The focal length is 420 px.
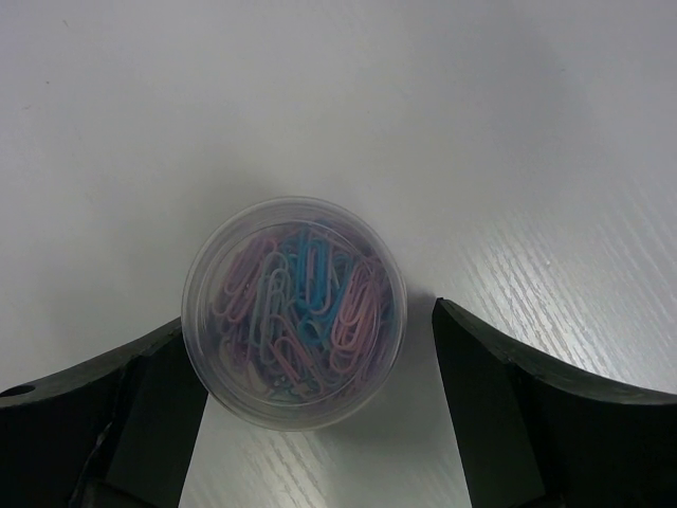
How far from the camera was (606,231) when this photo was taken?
150 millimetres

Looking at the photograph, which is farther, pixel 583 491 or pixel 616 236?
pixel 616 236

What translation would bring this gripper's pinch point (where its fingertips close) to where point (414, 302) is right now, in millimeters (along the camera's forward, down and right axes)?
(4, -3, 32)

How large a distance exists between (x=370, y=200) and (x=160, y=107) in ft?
0.295

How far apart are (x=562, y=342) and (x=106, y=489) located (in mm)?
144

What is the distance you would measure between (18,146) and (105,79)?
4.4cm

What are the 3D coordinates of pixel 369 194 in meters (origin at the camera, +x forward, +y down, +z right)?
(0.156, -0.023, 0.011)

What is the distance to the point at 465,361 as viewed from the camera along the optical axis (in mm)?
112

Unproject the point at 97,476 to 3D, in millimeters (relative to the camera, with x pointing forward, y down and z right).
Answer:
(75, 40, -44)

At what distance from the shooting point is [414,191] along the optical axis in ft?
0.508

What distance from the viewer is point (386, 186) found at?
156 millimetres

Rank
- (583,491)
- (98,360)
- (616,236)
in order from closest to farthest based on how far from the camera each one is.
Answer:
(583,491), (98,360), (616,236)

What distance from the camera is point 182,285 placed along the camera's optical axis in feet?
0.522

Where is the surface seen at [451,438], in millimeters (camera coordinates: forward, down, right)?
(151, 66, 40)

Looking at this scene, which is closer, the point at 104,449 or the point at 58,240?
the point at 104,449

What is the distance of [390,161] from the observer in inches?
6.13

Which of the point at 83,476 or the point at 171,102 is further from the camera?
the point at 171,102

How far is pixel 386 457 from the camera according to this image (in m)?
0.152

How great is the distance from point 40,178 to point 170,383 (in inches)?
4.49

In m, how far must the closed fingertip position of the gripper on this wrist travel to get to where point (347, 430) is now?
0.045

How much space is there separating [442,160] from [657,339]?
0.100 meters

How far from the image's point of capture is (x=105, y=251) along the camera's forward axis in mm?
162

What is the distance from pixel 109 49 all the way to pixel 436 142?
13.4 cm

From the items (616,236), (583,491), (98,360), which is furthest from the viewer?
(616,236)

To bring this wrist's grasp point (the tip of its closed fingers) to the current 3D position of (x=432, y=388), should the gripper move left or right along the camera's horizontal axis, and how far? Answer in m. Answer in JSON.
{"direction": "right", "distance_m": 0.039}

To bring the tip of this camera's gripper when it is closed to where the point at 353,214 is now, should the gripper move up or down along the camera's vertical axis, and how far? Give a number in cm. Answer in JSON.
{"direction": "up", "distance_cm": 3.5}

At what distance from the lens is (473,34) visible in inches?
6.12
